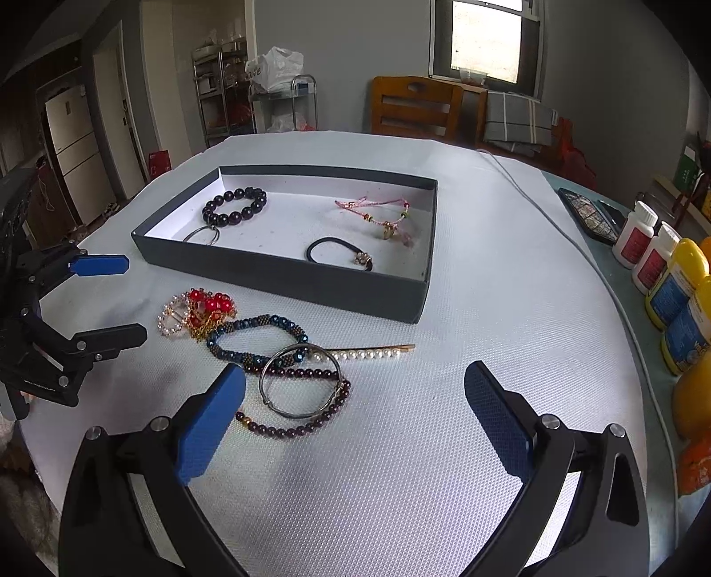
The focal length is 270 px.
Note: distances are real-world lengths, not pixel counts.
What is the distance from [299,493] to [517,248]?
294 mm

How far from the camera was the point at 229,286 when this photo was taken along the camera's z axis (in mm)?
219

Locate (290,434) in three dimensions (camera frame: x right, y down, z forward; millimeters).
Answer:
(-34, 78, 133)

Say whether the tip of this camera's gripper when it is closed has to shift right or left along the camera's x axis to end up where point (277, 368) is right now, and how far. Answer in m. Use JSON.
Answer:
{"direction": "left", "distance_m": 0.048}

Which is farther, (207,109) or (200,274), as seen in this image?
(207,109)

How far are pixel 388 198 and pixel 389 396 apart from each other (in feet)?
0.741

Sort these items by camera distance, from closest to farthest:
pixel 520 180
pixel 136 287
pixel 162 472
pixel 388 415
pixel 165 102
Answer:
pixel 162 472, pixel 388 415, pixel 136 287, pixel 520 180, pixel 165 102

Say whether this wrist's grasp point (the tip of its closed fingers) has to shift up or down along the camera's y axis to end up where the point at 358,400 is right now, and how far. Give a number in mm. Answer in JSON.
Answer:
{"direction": "down", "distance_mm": 28}

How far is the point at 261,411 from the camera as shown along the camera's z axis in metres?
0.145

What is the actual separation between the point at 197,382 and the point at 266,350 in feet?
0.181

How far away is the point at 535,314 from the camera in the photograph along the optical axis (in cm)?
19.4

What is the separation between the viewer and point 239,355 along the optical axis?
6.52 inches

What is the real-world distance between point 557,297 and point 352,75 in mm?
1321

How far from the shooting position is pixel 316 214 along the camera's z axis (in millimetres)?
291

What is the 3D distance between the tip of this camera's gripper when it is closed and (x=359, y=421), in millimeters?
40

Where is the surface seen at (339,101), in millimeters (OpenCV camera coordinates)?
(-63, -937, 1117)

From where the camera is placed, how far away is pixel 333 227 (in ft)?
0.888

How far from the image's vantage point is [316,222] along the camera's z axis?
0.279m

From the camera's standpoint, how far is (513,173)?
0.416 meters

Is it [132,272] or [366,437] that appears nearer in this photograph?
[366,437]

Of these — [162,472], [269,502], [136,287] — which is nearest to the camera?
[162,472]

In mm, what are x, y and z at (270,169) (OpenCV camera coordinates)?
(-105, -156, 316)

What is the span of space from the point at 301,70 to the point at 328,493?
4.609 ft

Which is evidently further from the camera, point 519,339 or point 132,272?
point 132,272

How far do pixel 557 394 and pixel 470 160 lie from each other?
454 millimetres

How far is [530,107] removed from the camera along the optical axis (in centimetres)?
73.5

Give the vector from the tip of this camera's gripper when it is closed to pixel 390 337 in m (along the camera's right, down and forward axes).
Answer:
(0.025, -0.005, 0.055)
